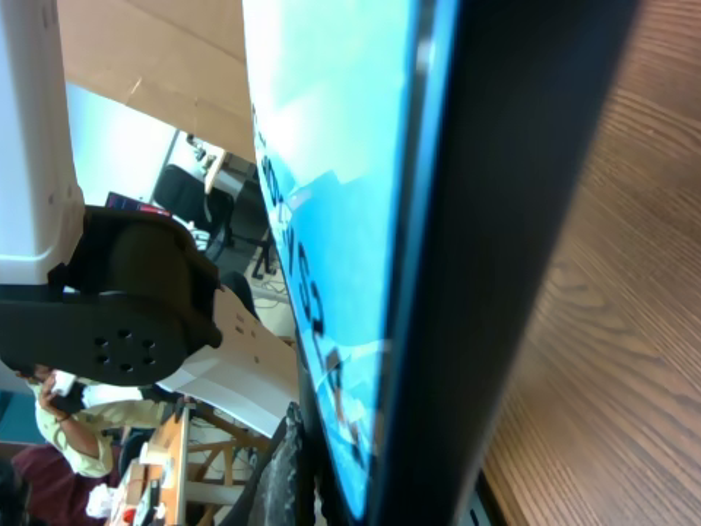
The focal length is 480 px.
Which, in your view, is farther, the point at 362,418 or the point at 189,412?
the point at 189,412

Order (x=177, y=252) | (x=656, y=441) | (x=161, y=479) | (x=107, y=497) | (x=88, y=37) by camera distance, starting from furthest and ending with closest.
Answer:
(x=107, y=497) > (x=161, y=479) > (x=88, y=37) > (x=656, y=441) > (x=177, y=252)

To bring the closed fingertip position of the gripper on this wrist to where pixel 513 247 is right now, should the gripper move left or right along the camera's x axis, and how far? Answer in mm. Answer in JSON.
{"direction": "right", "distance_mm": 20}

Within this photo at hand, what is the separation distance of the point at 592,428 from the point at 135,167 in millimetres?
3247

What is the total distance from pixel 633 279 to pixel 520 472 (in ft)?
0.655

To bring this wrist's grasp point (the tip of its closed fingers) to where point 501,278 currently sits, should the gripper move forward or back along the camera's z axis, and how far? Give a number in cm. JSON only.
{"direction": "back", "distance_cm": 4.6}

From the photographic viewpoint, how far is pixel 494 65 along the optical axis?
0.042 m

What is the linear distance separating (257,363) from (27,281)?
6.08 inches

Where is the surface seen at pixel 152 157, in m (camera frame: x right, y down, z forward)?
(-1.323, -0.707, 3.106)

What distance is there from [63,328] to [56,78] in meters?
0.124

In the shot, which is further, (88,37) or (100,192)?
(100,192)

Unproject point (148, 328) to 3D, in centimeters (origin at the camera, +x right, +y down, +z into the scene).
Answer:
(-11.1, 3.6, 25.6)

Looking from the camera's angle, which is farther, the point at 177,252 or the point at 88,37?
the point at 88,37

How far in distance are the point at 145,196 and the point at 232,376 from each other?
3181 millimetres

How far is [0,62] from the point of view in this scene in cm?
18.0

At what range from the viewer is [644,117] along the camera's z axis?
453 millimetres

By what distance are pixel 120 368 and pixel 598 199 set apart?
0.440 meters

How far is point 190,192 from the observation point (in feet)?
10.381

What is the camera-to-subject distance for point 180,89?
71.0cm

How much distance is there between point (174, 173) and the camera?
122.13 inches

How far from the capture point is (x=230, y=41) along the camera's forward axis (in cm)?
70.9

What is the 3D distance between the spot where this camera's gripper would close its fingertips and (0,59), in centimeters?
19.6

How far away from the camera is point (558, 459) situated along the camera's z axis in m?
0.413

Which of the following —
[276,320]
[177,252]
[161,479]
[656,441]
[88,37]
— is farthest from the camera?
[276,320]

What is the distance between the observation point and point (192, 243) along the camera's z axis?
0.314m

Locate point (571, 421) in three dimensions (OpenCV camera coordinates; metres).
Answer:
(0.191, 0.137, 0.415)

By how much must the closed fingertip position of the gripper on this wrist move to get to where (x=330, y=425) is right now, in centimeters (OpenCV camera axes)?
(0.1, -0.9, -2.1)
